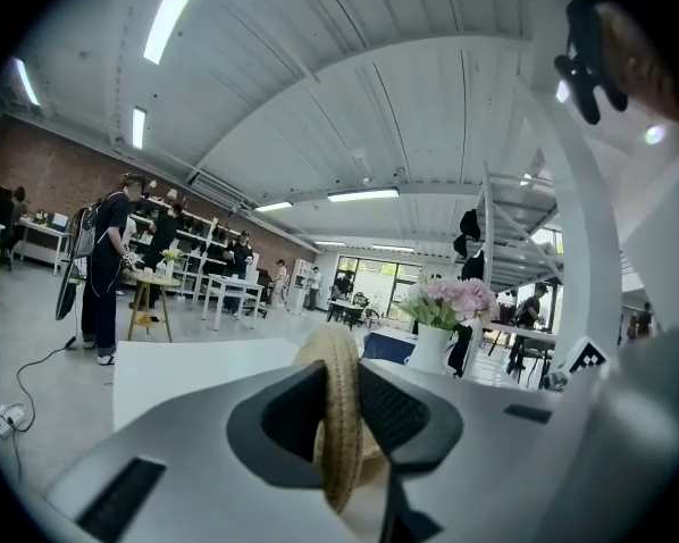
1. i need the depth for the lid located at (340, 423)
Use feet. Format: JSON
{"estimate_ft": 0.3}
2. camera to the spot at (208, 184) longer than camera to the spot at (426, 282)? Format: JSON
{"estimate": true}
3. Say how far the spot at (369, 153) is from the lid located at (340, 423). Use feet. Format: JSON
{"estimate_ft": 8.8}
